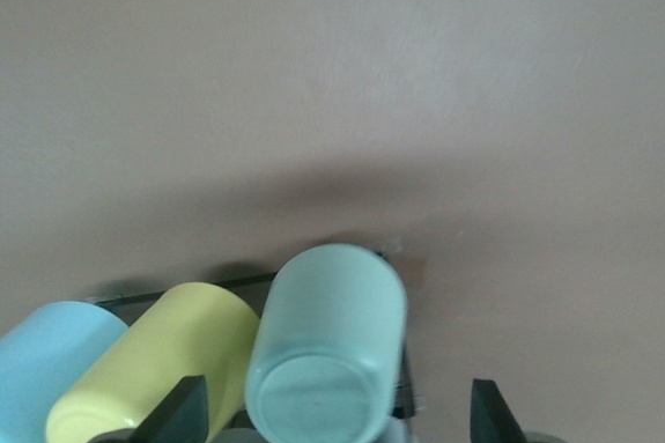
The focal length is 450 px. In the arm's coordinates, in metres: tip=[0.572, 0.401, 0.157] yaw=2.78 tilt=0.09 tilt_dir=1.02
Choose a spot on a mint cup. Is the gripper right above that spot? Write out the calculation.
Mint cup: at (331, 351)
Spot straight below the gripper: (344, 384)
Error right in the picture ≈ -0.005 m
Error up in the picture ≈ 0.013 m
Picture right, in the arm's axes = (cos(yaw), sin(yaw)) = (cos(2.78), sin(2.78)) = (-0.935, 0.354)
Picture up, in the arm's axes = (-sin(yaw), cos(yaw)) = (-0.354, -0.935)
Move = error right × picture right + error up × picture up = -0.005 × (-0.935, 0.354) + 0.013 × (-0.354, -0.935) = (0.000, -0.014) m
New position = tip + move = (0.572, 0.401) + (0.000, -0.014) = (0.572, 0.387) m
Length of the move = √(0.000² + (-0.014)²) = 0.014 m
Lined up (within 0.02 m)? 0.014 < 0.02, so yes
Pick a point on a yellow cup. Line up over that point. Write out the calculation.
Yellow cup: at (162, 359)
Spot straight below the gripper: (344, 384)
Error right in the picture ≈ -0.084 m
Error up in the picture ≈ -0.006 m (measured parallel to the ground, though from here the point appears above the landing spot)
Picture right, in the arm's axes = (cos(yaw), sin(yaw)) = (cos(2.78), sin(2.78)) = (-0.935, 0.354)
Picture up, in the arm's axes = (-sin(yaw), cos(yaw)) = (-0.354, -0.935)
Move = error right × picture right + error up × picture up = -0.084 × (-0.935, 0.354) + (-0.006) × (-0.354, -0.935) = (0.081, -0.024) m
New position = tip + move = (0.572, 0.401) + (0.081, -0.024) = (0.653, 0.377) m
Length of the move = √(0.081² + (-0.024)²) = 0.084 m
Lined up to begin with (within 0.02 m)? 0.084 ≥ 0.02, so no
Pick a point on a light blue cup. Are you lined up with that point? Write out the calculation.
Light blue cup: at (52, 351)
Spot straight below the gripper: (344, 384)
Error right in the picture ≈ -0.149 m
Error up in the picture ≈ -0.013 m (measured parallel to the ground, though from here the point appears above the landing spot)
Picture right, in the arm's axes = (cos(yaw), sin(yaw)) = (cos(2.78), sin(2.78)) = (-0.935, 0.354)
Picture up, in the arm's axes = (-sin(yaw), cos(yaw)) = (-0.354, -0.935)
Move = error right × picture right + error up × picture up = -0.149 × (-0.935, 0.354) + (-0.013) × (-0.354, -0.935) = (0.144, -0.041) m
New position = tip + move = (0.572, 0.401) + (0.144, -0.041) = (0.716, 0.360) m
Length of the move = √(0.144² + (-0.041)²) = 0.150 m
Lined up (within 0.02 m)? 0.150 ≥ 0.02, so no
